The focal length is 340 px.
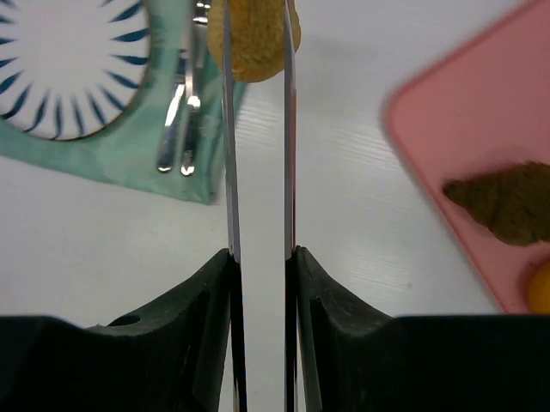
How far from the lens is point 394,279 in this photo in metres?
0.343

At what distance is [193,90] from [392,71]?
0.184 m

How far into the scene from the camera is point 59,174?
0.367 metres

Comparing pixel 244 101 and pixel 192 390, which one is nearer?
pixel 192 390

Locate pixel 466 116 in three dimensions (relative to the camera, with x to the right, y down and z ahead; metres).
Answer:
(0.170, -0.083, 0.302)

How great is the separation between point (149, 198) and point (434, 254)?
297 mm

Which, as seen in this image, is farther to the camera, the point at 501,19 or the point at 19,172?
the point at 19,172

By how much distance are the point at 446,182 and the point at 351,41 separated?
0.156 meters

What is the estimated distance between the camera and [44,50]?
334 mm

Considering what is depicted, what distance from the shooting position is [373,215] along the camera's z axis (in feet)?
1.093

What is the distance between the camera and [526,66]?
0.941 feet

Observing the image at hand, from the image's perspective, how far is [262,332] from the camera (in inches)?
14.75

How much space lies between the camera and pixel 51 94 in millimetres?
342

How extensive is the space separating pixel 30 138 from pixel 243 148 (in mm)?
231

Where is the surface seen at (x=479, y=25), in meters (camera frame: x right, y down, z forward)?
(0.174, -0.157, 0.287)

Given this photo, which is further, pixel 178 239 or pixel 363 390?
pixel 178 239

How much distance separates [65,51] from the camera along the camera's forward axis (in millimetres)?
331

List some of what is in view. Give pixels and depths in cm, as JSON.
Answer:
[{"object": "bread", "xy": [255, 47], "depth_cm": 17.6}]
